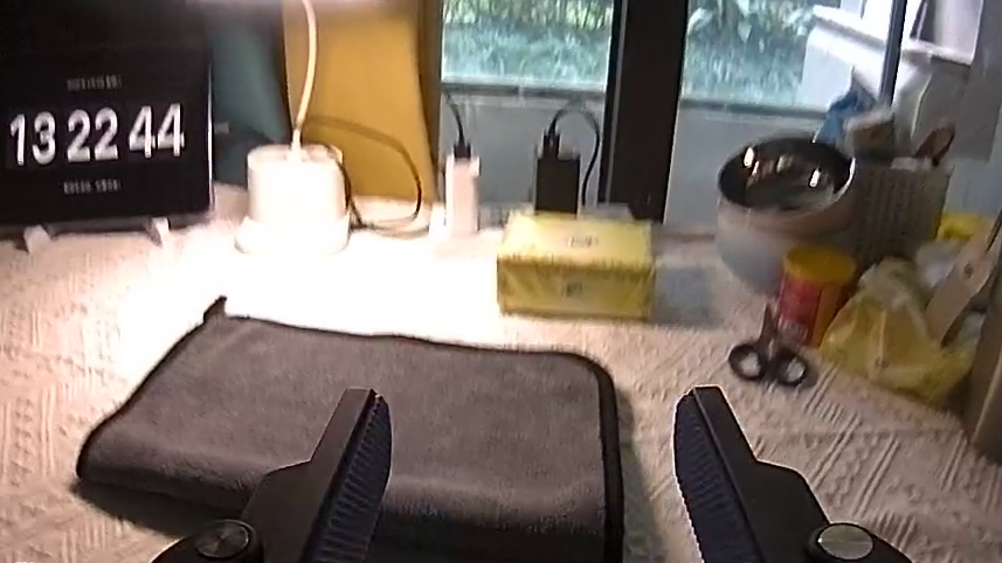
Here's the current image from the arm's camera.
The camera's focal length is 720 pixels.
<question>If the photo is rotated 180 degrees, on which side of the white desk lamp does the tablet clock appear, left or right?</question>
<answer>right</answer>
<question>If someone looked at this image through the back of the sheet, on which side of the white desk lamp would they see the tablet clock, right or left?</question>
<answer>right</answer>
